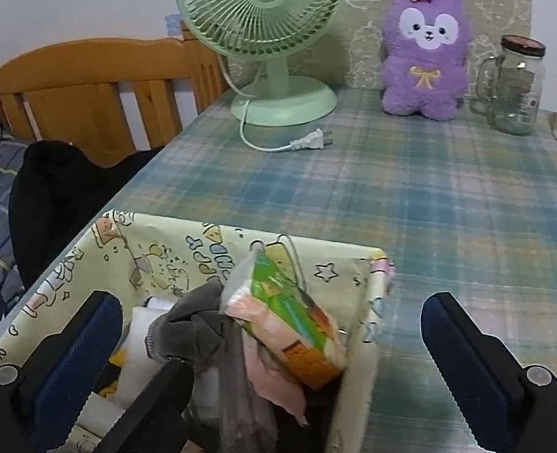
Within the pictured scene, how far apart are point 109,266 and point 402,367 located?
22.3 centimetres

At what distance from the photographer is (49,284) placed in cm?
20.2

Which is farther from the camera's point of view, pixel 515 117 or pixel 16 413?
pixel 515 117

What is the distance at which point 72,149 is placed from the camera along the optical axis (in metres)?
0.775

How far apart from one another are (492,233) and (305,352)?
0.259 metres

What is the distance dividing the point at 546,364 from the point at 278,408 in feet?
0.698

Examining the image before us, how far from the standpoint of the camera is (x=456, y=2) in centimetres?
45.0

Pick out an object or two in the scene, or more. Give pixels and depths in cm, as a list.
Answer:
- blue-green plaid cloth [487, 210]: 36.1 cm
- pink cloth [274, 381]: 17.5 cm
- yellow fabric basket [356, 387]: 14.9 cm
- wooden bed [91, 88]: 78.9 cm

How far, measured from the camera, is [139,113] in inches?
32.33

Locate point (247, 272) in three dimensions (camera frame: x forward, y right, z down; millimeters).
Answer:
(191, -16, 24)

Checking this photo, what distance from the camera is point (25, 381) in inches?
2.66

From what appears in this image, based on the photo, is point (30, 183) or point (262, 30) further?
point (30, 183)

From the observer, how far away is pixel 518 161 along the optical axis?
42.4 centimetres

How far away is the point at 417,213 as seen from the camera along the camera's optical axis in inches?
14.64

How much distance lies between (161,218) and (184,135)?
1.117ft

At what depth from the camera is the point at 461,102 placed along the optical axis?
559 millimetres

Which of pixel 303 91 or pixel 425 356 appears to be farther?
pixel 303 91

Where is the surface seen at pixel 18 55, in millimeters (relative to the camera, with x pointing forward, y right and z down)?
(810, -754, -476)
